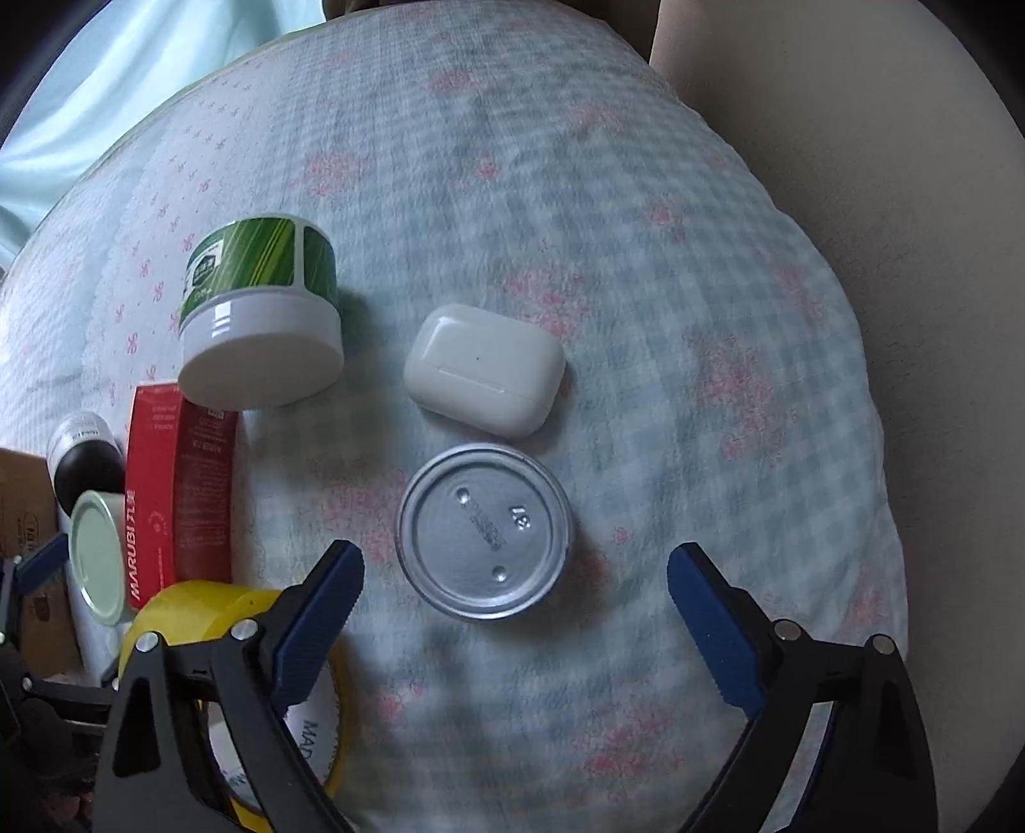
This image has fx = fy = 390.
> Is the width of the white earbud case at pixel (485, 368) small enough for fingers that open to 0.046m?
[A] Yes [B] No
[B]
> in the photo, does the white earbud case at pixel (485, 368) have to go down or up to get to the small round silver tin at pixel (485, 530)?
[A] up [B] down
[B]
